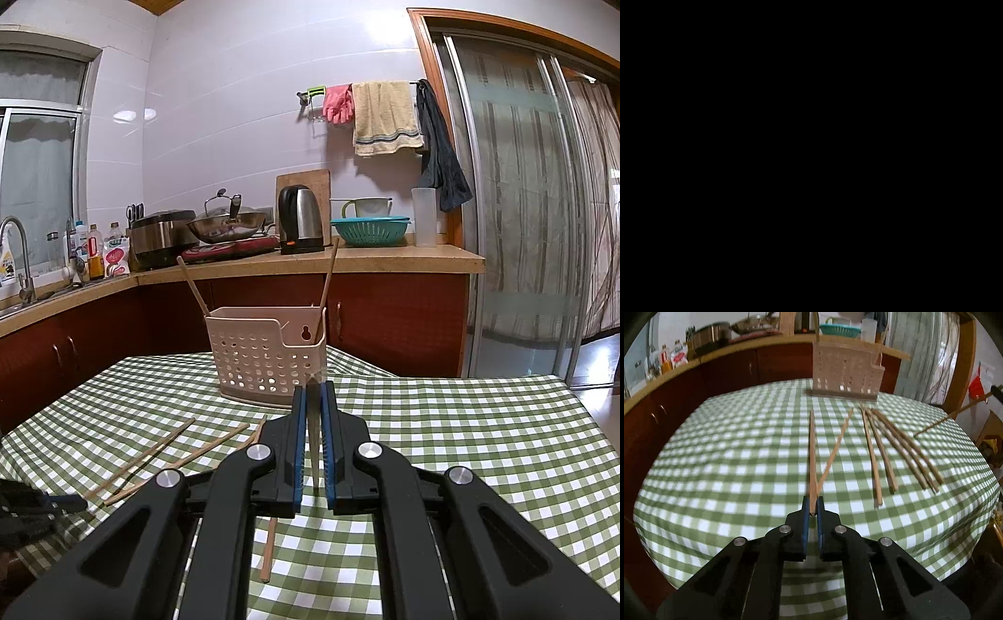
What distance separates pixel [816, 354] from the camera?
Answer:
Maybe 264 millimeters.
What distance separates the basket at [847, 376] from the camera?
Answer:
Maybe 300 millimeters.
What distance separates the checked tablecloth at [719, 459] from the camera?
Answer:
Maybe 195 millimeters.
